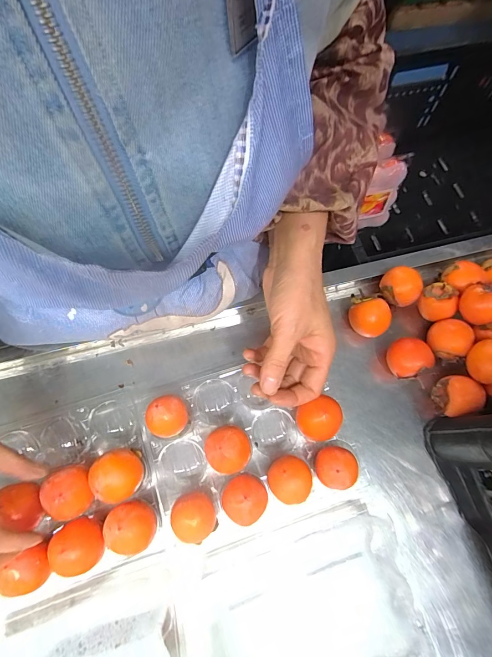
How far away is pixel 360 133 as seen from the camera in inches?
11.25

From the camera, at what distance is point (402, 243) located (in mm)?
732

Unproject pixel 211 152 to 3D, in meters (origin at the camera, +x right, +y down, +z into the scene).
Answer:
(-0.017, -0.087, 0.172)

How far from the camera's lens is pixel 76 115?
0.139 metres

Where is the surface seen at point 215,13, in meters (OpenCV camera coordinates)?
(-0.012, -0.125, 0.138)

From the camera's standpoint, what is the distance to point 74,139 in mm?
144

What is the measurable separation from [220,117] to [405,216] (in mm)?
692

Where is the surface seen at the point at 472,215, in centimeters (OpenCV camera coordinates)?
(48.4, -24.2, 74.0)

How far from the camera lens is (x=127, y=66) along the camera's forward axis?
132 millimetres

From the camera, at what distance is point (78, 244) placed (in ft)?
0.586

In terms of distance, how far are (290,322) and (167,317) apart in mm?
124

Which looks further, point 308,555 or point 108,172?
point 308,555

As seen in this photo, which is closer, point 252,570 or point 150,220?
point 150,220

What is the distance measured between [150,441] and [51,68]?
0.292 m

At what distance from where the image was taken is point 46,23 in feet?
0.392

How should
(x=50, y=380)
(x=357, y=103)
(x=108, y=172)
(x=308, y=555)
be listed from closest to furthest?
(x=108, y=172)
(x=357, y=103)
(x=308, y=555)
(x=50, y=380)

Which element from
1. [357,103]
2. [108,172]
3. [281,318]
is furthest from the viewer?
[357,103]

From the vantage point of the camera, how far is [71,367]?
0.389 metres

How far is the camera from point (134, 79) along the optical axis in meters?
0.136

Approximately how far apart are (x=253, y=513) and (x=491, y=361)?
26.6 cm

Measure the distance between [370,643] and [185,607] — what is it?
0.544 feet

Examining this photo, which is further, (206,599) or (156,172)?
(206,599)

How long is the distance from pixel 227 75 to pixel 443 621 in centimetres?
44.6
